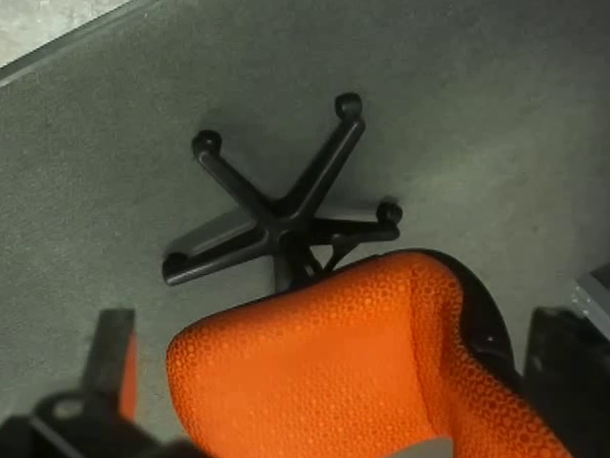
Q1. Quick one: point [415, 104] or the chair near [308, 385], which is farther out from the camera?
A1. Point [415, 104] lies farther out.

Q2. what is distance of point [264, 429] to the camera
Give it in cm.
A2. That's 131.8 centimetres.

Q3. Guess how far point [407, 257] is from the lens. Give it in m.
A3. 1.285 metres.

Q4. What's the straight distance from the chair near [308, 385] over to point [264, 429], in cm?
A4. Estimated: 11.8 centimetres.

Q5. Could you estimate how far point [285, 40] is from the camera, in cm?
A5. About 159.6 centimetres from the camera.

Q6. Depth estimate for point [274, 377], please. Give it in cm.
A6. About 126.3 centimetres.

